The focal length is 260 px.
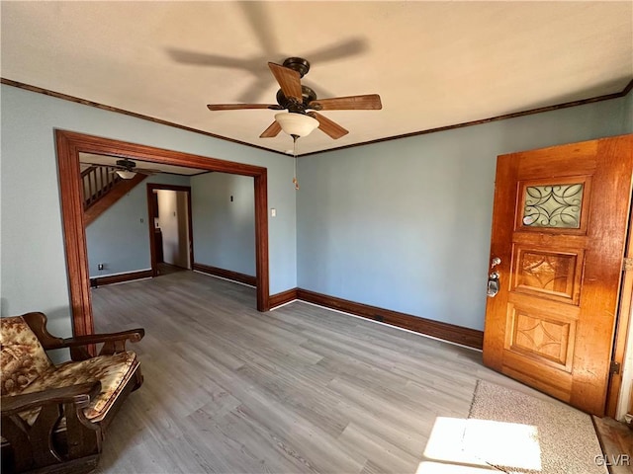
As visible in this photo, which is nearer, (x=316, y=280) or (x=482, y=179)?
(x=482, y=179)

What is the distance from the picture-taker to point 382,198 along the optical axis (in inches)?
133

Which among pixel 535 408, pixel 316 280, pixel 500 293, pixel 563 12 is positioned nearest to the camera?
pixel 563 12

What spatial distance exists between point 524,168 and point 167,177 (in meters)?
6.57

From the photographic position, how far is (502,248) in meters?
2.32

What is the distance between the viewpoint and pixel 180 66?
1.69m

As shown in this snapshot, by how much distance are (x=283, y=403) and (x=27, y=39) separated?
2836 millimetres

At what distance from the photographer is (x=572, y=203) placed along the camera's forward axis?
1.98 meters

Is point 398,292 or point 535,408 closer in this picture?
point 535,408

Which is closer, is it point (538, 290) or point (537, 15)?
point (537, 15)

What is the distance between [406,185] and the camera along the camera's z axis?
3.17 metres

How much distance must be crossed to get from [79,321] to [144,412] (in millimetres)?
1040

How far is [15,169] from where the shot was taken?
193 centimetres

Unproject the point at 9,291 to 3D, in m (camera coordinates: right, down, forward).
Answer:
(-2.33, 0.42, 1.94)

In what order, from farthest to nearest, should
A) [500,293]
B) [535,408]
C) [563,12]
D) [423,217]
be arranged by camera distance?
[423,217] > [500,293] > [535,408] > [563,12]

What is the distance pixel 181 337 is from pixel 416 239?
3.10 meters

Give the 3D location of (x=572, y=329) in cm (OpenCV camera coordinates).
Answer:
(198, 72, 198)

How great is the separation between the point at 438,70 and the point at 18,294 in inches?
139

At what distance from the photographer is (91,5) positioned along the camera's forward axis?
1194 millimetres

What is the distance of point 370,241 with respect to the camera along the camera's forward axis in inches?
139

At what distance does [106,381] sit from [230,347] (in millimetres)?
1288

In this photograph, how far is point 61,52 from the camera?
1.55m

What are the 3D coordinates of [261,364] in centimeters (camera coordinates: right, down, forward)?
(-55, 127, 254)
